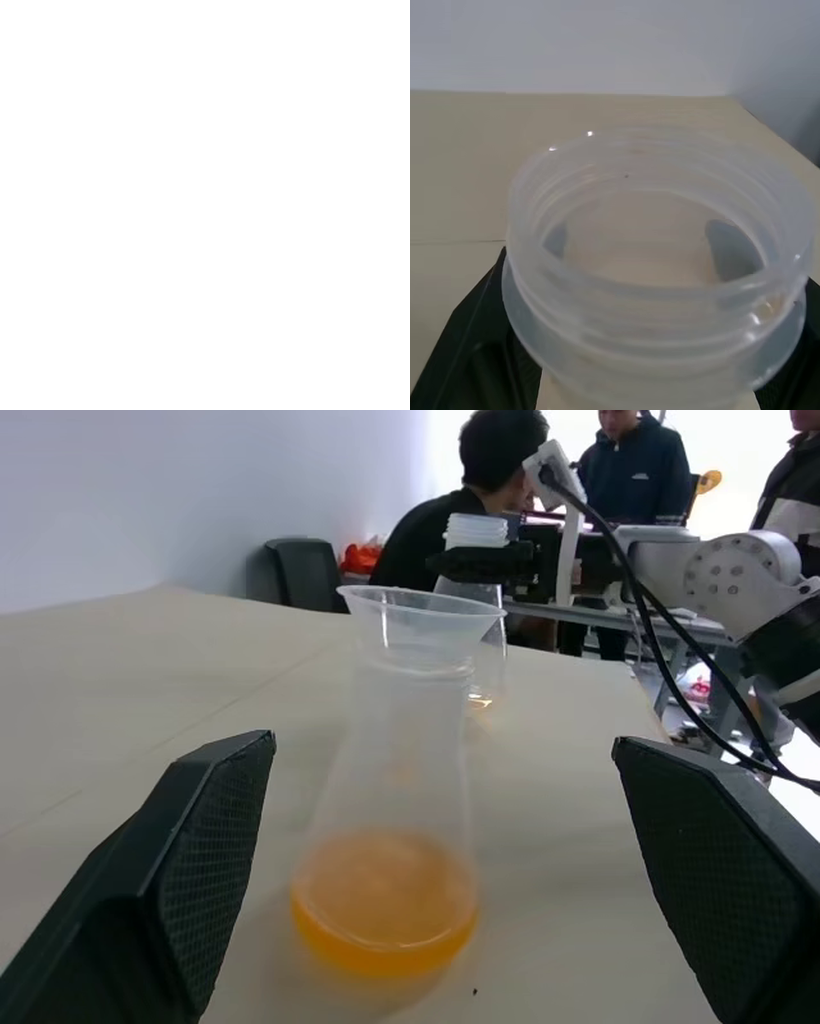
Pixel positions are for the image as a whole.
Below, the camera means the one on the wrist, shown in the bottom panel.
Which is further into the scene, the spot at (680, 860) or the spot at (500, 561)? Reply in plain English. The spot at (500, 561) is more distant.
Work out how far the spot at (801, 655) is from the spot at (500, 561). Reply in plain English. Roughly 7.5 inches.
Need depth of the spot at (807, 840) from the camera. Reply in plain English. About 2.4 inches from the camera.
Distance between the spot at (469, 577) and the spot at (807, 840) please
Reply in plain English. About 12.8 inches.
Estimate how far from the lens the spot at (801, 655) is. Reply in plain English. 11.4 inches.
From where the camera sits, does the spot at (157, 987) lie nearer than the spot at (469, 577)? Yes.
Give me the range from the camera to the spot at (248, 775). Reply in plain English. Maybe 3.4 inches.
